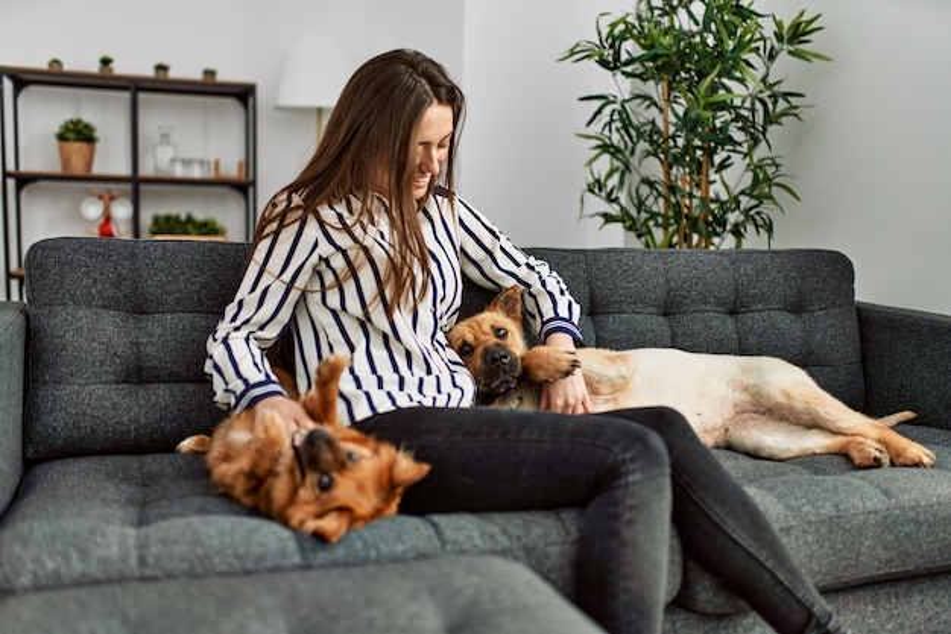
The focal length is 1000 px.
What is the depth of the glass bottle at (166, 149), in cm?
571.9
